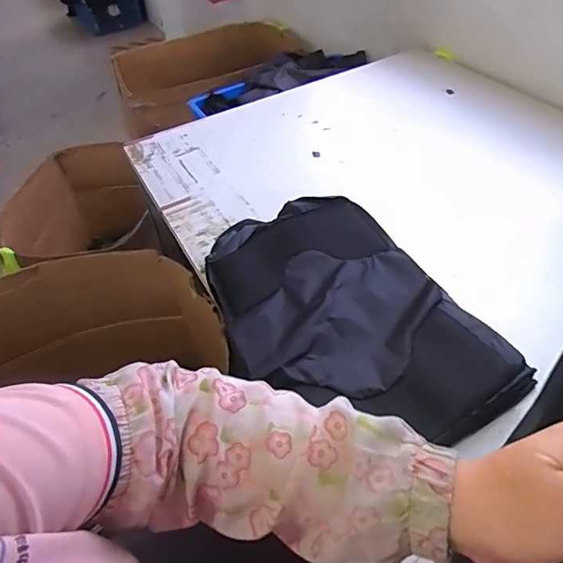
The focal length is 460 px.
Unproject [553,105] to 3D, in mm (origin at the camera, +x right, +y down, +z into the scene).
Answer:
(637, -414, 1053)

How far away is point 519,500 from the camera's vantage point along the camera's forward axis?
24.5cm

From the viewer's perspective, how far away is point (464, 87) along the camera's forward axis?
1.086 metres

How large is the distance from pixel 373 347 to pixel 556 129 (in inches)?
30.05

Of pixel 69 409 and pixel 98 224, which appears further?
pixel 98 224

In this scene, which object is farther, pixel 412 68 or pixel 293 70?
pixel 293 70

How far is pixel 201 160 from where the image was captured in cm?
95.0

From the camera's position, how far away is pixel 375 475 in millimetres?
274

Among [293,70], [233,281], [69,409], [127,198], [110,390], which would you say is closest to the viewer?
[69,409]

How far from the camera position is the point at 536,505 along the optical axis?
24.0 centimetres

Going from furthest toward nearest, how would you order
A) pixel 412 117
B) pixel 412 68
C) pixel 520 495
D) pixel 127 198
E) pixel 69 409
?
1. pixel 127 198
2. pixel 412 68
3. pixel 412 117
4. pixel 69 409
5. pixel 520 495

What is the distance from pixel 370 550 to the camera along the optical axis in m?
0.273

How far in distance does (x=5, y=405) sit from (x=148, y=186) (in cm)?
70.1

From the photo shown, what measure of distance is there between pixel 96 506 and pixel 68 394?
2.65 inches

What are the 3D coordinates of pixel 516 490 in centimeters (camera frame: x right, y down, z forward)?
(11.8, 10.4, 24.6)

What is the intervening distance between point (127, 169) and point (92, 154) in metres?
0.116

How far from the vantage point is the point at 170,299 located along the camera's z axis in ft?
3.484

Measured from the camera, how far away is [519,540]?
0.245 m

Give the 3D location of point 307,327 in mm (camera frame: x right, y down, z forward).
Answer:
(34, 59, 619)

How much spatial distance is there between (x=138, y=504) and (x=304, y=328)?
34.4 cm

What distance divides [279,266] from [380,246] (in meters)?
0.159

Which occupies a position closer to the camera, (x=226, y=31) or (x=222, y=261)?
(x=222, y=261)

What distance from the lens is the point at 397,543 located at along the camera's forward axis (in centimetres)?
26.8
